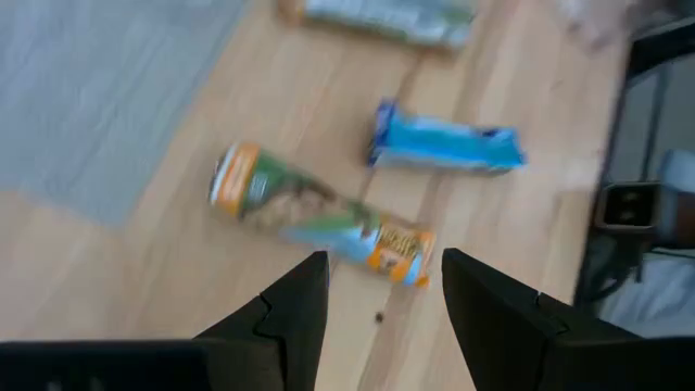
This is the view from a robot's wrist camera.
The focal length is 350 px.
1. For my depth test, please say which of the spot at pixel (570, 103) and the orange-ended bar at (321, 213) is the farther object.
[A] the orange-ended bar at (321, 213)
[B] the spot at pixel (570, 103)
B
2. Of the spot at pixel (631, 92) and the spot at pixel (35, 255), which sits deeper in the scene?
[A] the spot at pixel (35, 255)
[B] the spot at pixel (631, 92)
B
3. quick q: the spot at pixel (545, 59) under 20 cm from the cam?
[A] Yes
[B] No
B
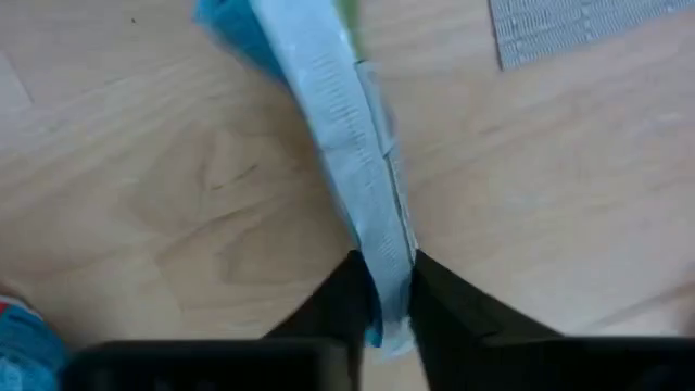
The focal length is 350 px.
4. For my depth test, please say which of the spot at pixel (136, 192) and the shiny blue wrapped granola bar at (327, 121) is the farther object.
[A] the spot at pixel (136, 192)
[B] the shiny blue wrapped granola bar at (327, 121)
A
5. Of the spot at pixel (586, 235) and the spot at pixel (377, 244), which sits deeper in the scene?
[A] the spot at pixel (377, 244)
[B] the spot at pixel (586, 235)
B
6. quick q: the spot at pixel (114, 205) under 5.1 cm from the cam?
[A] Yes
[B] No
B
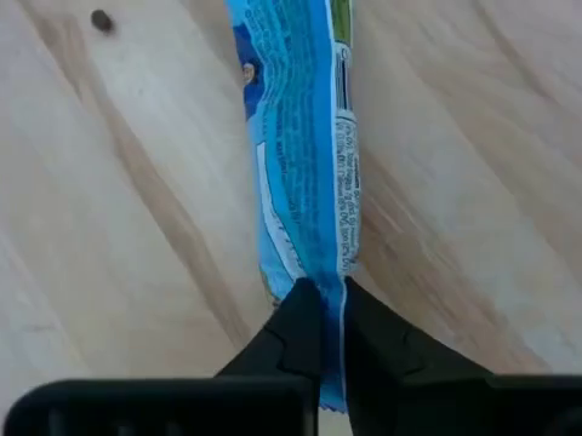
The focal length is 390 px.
7. Of the spot at pixel (230, 141) and the shiny blue wrapped granola bar at (304, 159), which sits deeper in the scene?
[A] the shiny blue wrapped granola bar at (304, 159)
[B] the spot at pixel (230, 141)
B
8. quick q: the spot at pixel (494, 236) under 5.8 cm from the cam?
[A] Yes
[B] No
B
